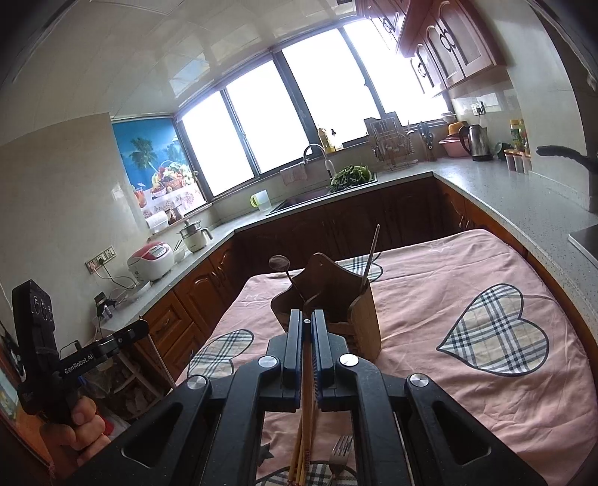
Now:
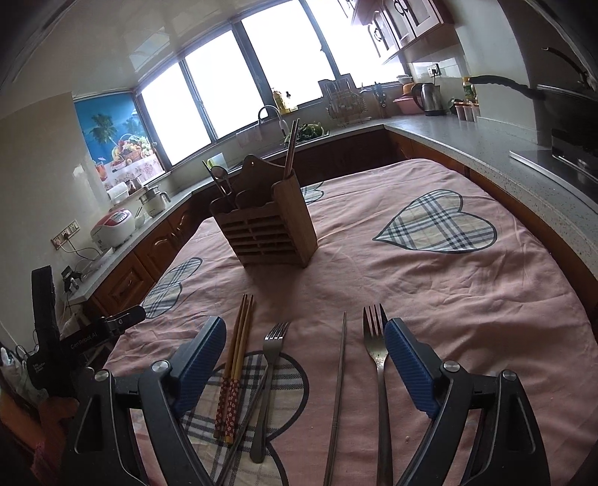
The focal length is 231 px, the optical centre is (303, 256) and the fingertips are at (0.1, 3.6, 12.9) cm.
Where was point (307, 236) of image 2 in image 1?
[373, 344]
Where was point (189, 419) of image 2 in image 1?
out of view
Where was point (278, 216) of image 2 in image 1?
[351, 335]
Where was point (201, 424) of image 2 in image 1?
out of view
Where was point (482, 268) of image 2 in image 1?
[530, 392]
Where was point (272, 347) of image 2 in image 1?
[338, 463]
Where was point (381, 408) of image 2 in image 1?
out of view
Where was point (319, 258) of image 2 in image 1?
[383, 366]
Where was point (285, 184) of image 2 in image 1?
[361, 302]
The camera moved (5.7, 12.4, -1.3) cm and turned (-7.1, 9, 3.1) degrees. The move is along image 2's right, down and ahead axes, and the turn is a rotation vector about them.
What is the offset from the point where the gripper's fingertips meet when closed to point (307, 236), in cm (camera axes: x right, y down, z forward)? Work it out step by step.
Same point in image 1: (373, 344)
Lens distortion: too large to triangulate
Depth ≈ 37.0 cm
Right of the camera = (x − centre x) × depth / focal length = (307 − 303) × 37.0 / 231 = 0.6 cm
Down from the camera = (y − centre y) × depth / focal length = (236 − 256) × 37.0 / 231 = -3.2 cm
Offset = (right, down, depth) − fingertips = (0.6, -3.2, 37.0) − (0.1, 3.6, 12.9) = (0.5, -6.8, 24.1) cm
If I closed now, would that point be between the fingertips? no
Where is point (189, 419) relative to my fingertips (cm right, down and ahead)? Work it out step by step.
Same point in image 1: out of view, so can't triangulate
Depth ≈ 19.5 cm
Right of the camera ≈ -13.5 cm
Down from the camera ≈ 19.2 cm
Offset = (right, down, depth) − fingertips = (-13.5, 19.2, 19.5) − (0.1, 3.6, 12.9) = (-13.6, 15.6, 6.6) cm
If I closed now, would that point be between the fingertips? no
